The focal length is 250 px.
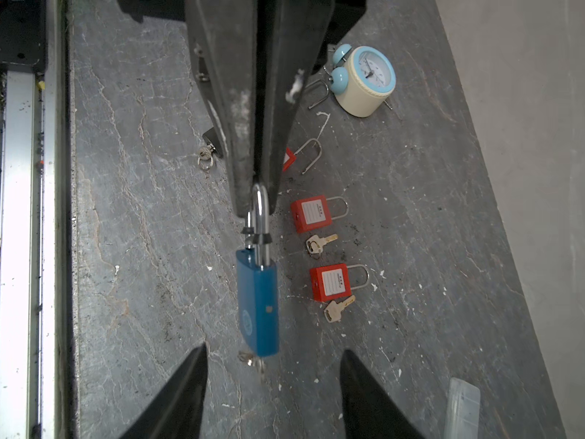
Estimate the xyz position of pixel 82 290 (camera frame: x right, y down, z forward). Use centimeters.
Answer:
(-20.1, 6.3, 22.1)

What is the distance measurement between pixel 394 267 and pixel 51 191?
1.420 feet

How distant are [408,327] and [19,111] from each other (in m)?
0.529

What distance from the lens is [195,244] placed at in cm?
27.2

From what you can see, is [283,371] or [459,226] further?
[459,226]

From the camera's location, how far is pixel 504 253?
0.512m

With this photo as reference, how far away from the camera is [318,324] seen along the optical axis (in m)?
0.317

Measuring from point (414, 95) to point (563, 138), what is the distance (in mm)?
255

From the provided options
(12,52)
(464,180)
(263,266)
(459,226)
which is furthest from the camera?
(464,180)

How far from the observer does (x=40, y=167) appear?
22.8 cm

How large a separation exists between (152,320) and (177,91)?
0.252m

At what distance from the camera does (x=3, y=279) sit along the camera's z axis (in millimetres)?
199

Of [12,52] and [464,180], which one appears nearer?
[12,52]

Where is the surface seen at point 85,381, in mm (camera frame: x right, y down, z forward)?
(-187, 137, 210)

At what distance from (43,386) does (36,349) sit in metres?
0.031

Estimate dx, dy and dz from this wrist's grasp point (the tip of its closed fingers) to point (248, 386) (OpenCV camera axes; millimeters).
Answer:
(-40, 121, 174)

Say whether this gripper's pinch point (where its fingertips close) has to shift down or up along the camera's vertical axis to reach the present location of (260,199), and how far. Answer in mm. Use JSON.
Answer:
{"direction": "up", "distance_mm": 58}

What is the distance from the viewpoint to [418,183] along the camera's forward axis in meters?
0.449

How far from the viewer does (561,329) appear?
1.583 feet

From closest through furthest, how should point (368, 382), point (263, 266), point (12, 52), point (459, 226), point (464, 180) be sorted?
point (368, 382) < point (263, 266) < point (12, 52) < point (459, 226) < point (464, 180)

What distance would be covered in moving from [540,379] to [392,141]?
18.88 inches

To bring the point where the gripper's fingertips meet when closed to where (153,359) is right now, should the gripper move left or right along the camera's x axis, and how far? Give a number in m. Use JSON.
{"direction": "left", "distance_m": 0.129}

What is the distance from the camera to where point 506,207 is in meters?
0.535

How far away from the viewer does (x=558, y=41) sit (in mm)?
463

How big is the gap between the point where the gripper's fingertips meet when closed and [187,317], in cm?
19.7

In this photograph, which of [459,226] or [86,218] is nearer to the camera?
[86,218]

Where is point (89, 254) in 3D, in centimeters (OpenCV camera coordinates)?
(-20.0, 3.2, 22.9)
